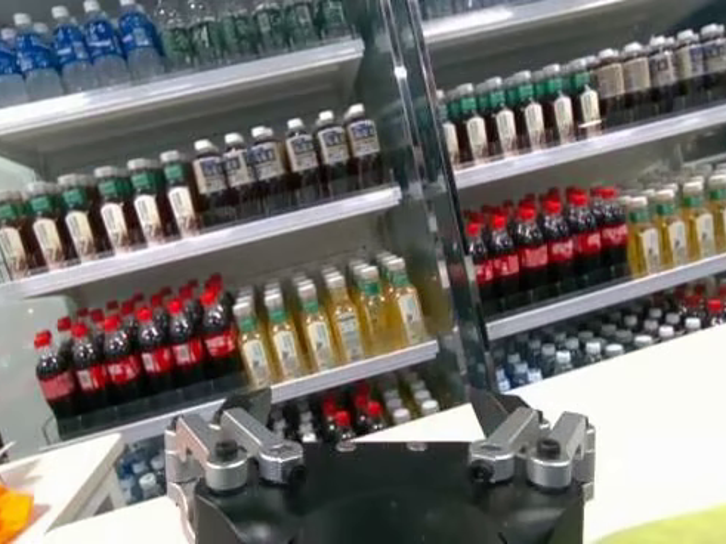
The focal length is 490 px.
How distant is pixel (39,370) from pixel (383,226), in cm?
90.2
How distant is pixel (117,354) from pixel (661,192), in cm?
133.1
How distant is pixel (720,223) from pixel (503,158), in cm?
58.7
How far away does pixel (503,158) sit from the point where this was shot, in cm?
116.2
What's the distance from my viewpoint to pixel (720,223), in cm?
124.8
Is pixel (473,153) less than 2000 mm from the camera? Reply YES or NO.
YES
